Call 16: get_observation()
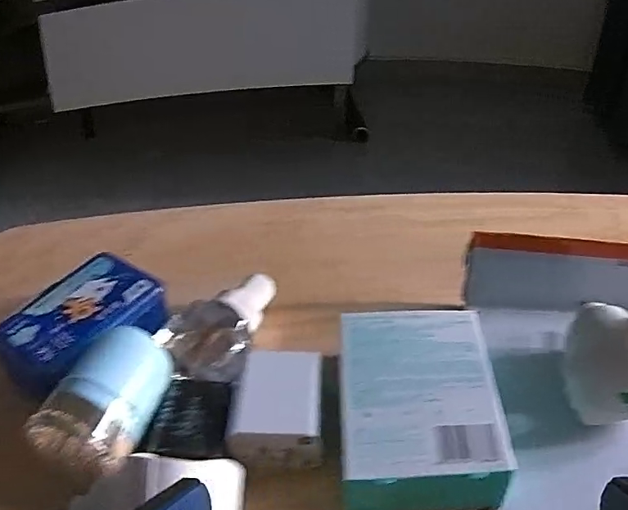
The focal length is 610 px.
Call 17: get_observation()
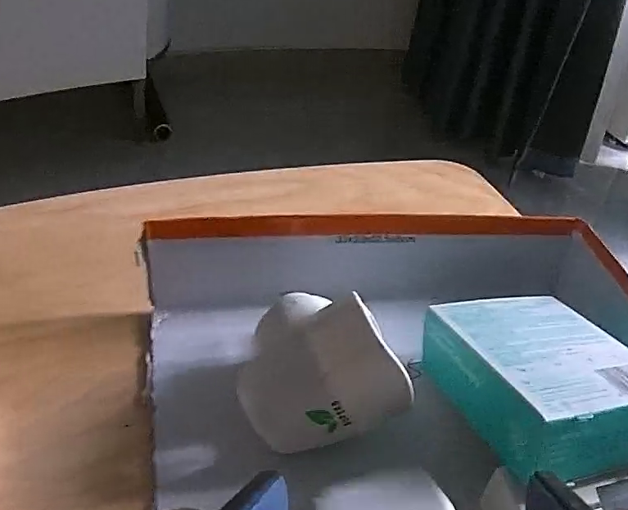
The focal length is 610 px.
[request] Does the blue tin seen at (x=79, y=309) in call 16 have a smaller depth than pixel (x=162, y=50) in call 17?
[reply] yep
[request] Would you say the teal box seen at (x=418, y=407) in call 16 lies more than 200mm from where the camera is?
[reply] yep
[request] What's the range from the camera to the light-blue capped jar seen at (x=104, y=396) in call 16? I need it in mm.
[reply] 240
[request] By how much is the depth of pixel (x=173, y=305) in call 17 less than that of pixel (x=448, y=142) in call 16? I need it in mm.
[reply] 1037
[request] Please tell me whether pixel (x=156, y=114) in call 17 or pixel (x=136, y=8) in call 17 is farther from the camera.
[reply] pixel (x=156, y=114) in call 17
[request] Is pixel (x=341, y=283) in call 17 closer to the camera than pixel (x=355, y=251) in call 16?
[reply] yep
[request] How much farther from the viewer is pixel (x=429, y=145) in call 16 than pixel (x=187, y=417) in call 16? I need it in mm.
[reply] 1051
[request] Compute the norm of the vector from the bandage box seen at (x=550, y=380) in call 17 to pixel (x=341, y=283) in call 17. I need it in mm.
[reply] 120
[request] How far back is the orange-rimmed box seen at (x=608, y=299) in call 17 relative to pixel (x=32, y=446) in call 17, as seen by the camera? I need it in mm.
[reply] 55
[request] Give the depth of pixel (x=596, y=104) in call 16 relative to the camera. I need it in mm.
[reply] 1456
